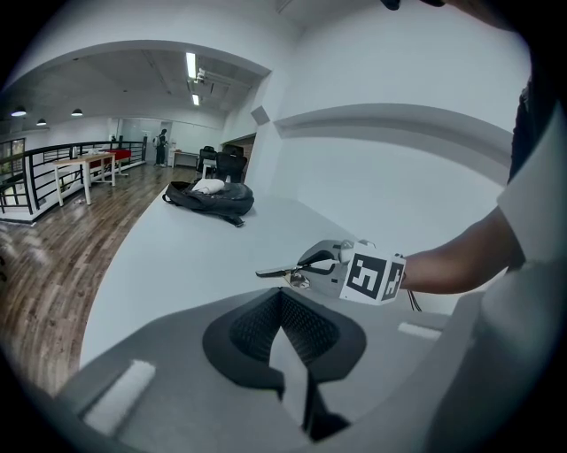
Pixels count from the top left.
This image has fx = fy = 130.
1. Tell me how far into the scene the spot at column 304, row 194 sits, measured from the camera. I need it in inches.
The camera is 45.4 in from the spot at column 304, row 194.
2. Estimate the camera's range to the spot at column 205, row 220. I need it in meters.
That's 0.446 m.
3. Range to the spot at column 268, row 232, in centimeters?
It's about 50.1 cm away.
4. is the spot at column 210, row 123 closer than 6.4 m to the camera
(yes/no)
yes
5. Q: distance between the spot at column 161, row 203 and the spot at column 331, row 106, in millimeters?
Roughly 1124 mm in a straight line.
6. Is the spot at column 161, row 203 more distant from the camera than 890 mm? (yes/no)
no
